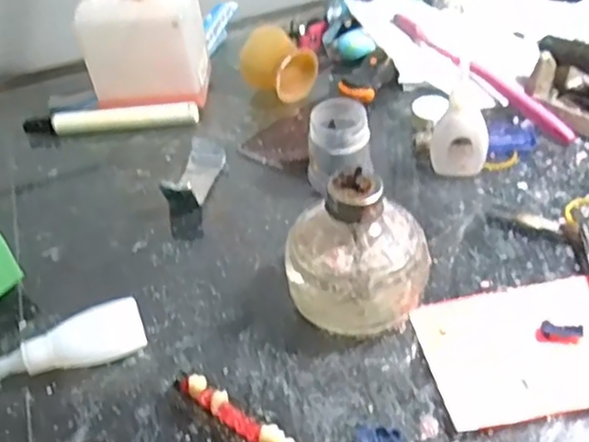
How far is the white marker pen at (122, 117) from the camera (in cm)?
54.3
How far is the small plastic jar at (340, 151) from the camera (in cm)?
44.9
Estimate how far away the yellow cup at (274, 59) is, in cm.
55.3
